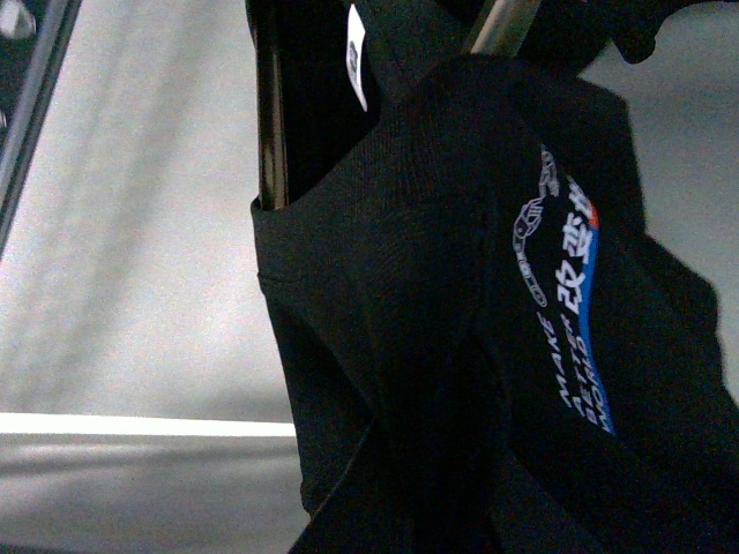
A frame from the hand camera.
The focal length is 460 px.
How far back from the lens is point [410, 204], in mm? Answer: 70mm.
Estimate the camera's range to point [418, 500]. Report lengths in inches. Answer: 2.6in.
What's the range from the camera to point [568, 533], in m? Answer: 0.059m.
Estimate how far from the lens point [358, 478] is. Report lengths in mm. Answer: 65mm.
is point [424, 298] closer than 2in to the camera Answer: No.
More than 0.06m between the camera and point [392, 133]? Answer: Yes.
